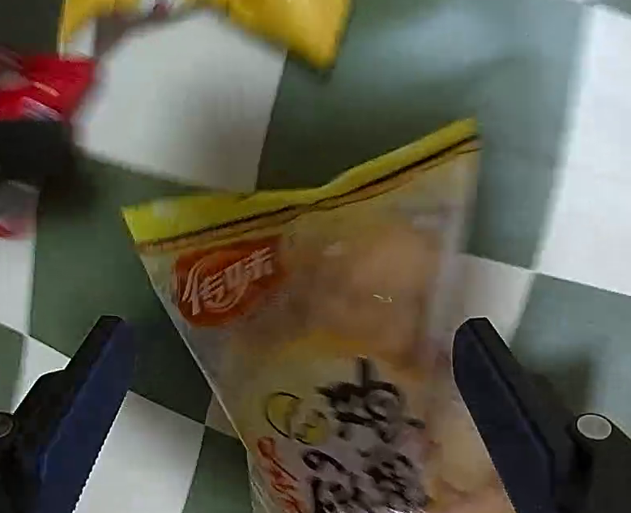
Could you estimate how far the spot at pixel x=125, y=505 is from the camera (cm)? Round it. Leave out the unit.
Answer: 15
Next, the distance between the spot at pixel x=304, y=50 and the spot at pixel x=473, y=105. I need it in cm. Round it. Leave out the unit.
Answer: 5
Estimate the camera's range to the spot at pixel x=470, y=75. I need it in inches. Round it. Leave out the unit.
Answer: 5
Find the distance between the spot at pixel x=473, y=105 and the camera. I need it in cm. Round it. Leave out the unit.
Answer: 12
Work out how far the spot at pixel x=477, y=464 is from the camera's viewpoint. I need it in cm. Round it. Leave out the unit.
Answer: 12
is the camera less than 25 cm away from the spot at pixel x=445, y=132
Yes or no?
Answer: Yes
